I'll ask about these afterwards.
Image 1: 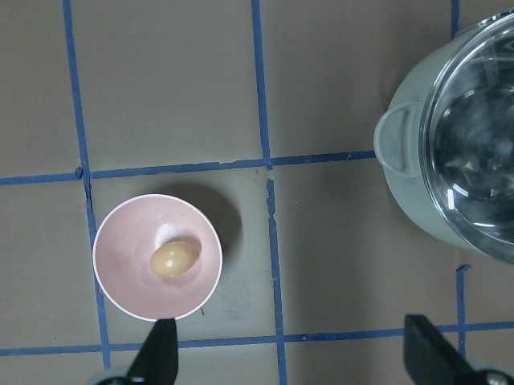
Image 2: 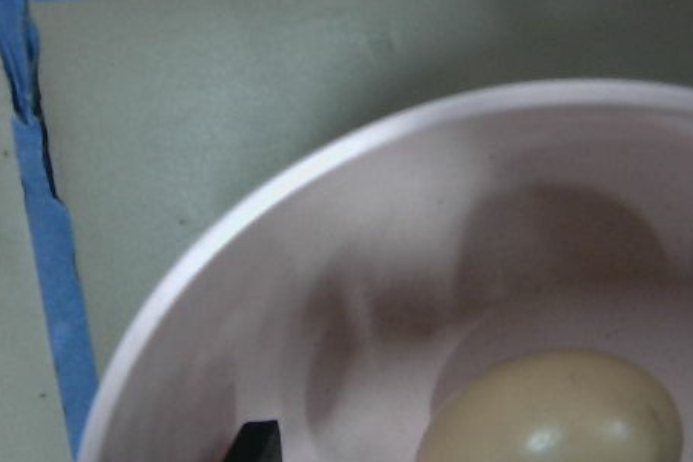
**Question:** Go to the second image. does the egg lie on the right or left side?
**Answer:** right

